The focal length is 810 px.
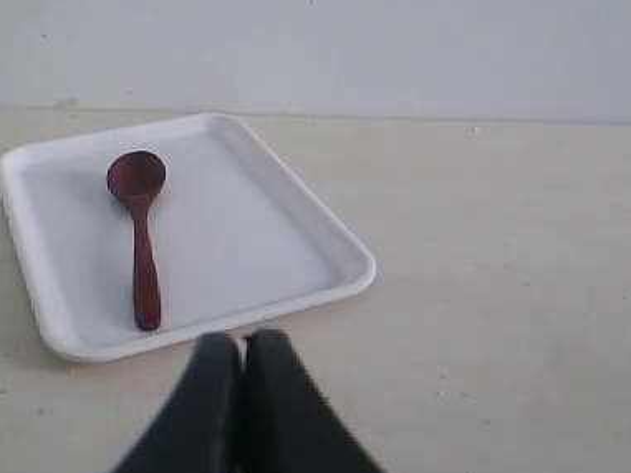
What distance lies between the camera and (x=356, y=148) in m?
0.644

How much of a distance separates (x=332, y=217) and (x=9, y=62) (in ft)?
1.083

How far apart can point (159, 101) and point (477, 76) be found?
0.872 feet

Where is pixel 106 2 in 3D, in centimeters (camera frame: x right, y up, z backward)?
(-16.8, 18.9, -63.6)

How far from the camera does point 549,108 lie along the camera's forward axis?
68.6cm

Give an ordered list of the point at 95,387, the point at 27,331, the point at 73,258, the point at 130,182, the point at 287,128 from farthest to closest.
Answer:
the point at 287,128 → the point at 130,182 → the point at 73,258 → the point at 27,331 → the point at 95,387

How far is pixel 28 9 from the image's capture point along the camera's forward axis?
0.639m

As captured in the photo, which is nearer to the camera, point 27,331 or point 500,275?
point 27,331

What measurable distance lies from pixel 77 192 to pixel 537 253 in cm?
31.1

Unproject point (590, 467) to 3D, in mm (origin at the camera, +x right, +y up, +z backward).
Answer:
(121, -101, -386)

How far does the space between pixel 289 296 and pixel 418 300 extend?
7.4 centimetres

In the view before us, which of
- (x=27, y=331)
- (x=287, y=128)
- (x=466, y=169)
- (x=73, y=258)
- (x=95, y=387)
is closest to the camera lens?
(x=95, y=387)

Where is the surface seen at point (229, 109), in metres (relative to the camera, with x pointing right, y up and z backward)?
(-0.074, 0.108, -0.690)

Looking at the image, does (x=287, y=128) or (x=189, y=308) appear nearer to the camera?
(x=189, y=308)

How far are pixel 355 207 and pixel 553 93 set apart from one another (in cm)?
22.2

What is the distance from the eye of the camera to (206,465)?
8.2 cm

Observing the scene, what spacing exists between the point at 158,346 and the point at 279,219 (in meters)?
0.153

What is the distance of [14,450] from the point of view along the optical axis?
1.227ft

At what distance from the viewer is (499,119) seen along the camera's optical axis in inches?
27.28

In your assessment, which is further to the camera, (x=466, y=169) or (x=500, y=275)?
(x=466, y=169)

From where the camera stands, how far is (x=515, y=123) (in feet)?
2.265

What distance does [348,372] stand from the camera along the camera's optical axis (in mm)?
428

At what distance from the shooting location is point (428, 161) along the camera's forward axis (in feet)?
2.064
